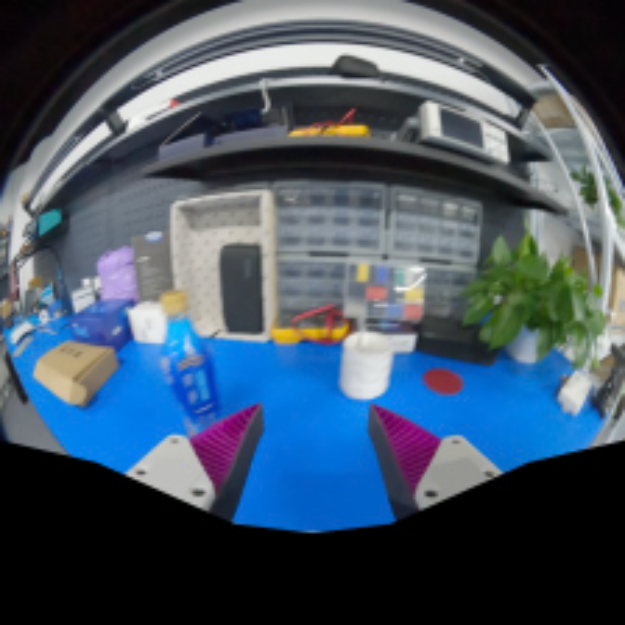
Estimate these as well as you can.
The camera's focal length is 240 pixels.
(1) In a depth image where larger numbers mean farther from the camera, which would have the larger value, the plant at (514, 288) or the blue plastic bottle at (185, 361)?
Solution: the plant
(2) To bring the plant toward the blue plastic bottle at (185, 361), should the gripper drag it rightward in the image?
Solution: no
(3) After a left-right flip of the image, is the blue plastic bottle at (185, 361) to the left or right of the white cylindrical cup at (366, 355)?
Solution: right
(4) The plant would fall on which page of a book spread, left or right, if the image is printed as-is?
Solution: right
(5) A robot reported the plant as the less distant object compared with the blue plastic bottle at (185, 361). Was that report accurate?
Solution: no
